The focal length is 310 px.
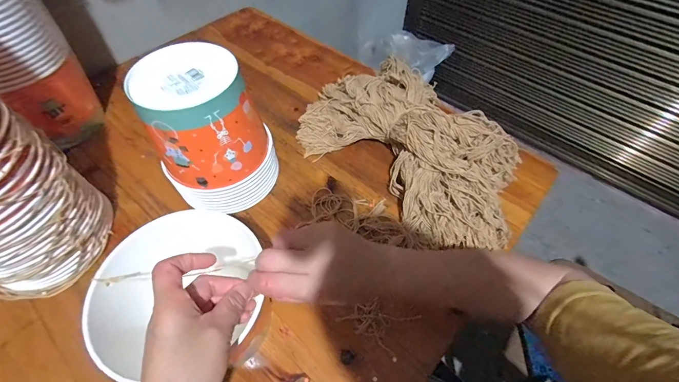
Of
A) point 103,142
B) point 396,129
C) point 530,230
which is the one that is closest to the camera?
point 396,129

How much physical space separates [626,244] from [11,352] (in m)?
1.76

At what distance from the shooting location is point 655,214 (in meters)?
1.29

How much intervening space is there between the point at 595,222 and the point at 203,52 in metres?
1.54

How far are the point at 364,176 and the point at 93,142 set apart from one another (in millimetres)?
503

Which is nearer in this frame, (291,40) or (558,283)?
(558,283)

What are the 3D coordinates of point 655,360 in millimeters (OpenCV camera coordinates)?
(225, 120, 222)

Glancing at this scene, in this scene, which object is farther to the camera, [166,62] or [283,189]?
[283,189]

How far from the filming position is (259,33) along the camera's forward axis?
78.6cm

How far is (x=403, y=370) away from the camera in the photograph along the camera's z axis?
0.38m

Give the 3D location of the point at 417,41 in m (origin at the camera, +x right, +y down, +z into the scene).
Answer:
(0.308, -0.587, 1.233)

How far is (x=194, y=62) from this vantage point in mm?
403

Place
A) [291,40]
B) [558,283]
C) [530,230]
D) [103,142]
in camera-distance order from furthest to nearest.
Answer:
[530,230] → [291,40] → [103,142] → [558,283]

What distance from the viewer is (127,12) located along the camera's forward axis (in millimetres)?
670

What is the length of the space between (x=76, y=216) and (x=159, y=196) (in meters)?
0.11

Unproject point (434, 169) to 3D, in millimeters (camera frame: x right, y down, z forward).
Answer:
(144, -33, 475)

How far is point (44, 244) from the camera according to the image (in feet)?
1.26

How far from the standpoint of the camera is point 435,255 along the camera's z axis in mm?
333

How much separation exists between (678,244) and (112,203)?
1857 mm

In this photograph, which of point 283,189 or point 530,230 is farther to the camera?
point 530,230

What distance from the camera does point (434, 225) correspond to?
1.493 feet

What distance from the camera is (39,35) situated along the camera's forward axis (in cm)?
45.6

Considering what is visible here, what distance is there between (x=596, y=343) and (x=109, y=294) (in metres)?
0.44
